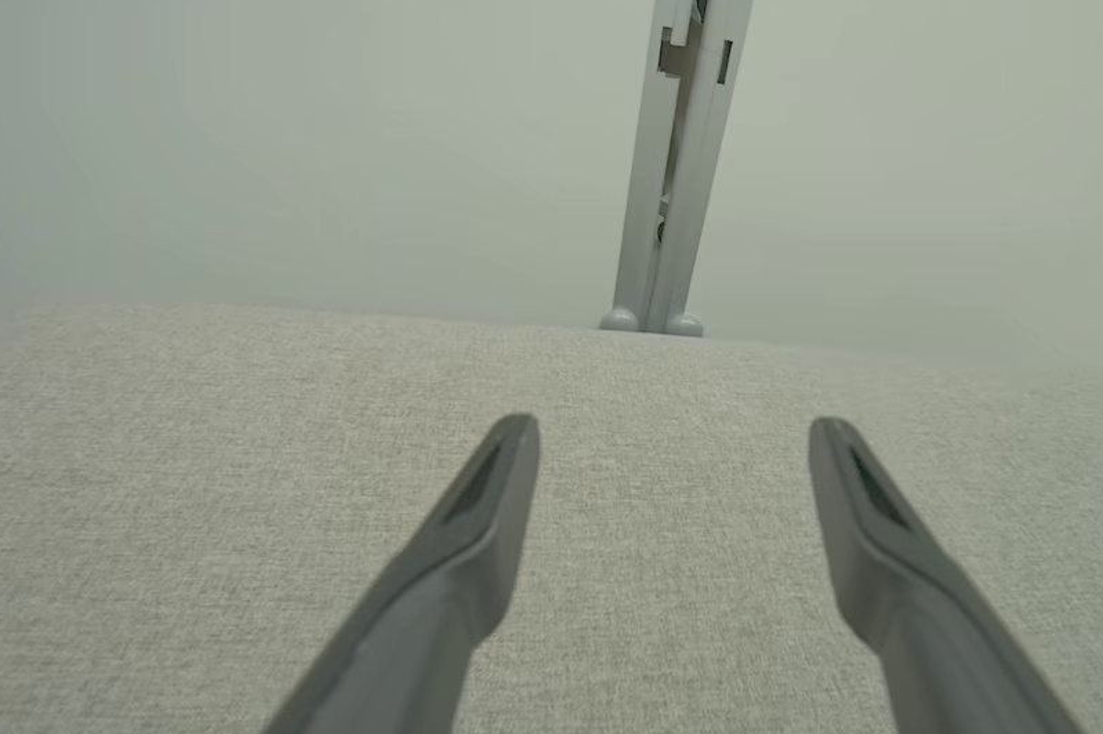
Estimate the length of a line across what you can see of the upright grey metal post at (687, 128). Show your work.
Real size ~ 8.0 cm
Opposite edges: (638, 120), (723, 134)
Size in pixels = sqrt((723 - 638)**2 + (134 - 120)**2) = 86 px
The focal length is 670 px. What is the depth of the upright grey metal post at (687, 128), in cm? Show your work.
Distance from the camera = focal length * real size / size in pixels = 670 * 8.0 / 86 = 62.3 cm
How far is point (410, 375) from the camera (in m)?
0.295
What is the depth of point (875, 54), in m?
0.604
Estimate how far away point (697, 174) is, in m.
0.639
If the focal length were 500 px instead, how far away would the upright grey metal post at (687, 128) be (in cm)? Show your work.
Distance from the camera = focal length * real size / size in pixels = 500 * 8.0 / 86 = 46.5 cm
